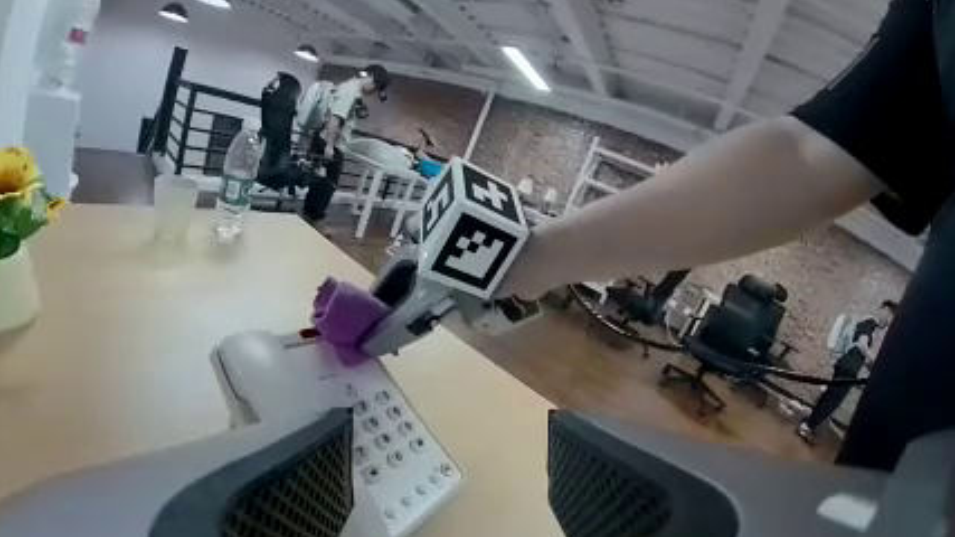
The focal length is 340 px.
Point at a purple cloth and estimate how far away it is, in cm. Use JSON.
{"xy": [343, 314], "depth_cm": 29.5}
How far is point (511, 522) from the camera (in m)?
0.273
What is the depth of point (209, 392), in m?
0.283
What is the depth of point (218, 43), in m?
4.282
